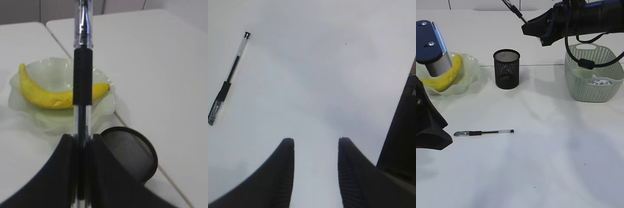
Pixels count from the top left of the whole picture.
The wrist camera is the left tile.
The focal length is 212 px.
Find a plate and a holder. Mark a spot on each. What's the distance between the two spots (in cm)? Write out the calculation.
Plate: pixel (104, 108), depth ~ 43.7 cm
Holder: pixel (131, 152), depth ~ 33.2 cm
Offset in the image plane ~ 6.9 cm
Depth offset = 43.7 - 33.2 = 10.5 cm
Distance = sqrt(offset in the image plane**2 + depth offset**2) = sqrt(6.9**2 + 10.5**2) = 12.6 cm
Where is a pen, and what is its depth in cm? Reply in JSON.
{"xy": [83, 64], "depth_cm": 10.9}
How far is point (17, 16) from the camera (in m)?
1.31
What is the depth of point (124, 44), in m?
0.73
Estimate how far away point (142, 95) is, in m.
0.55
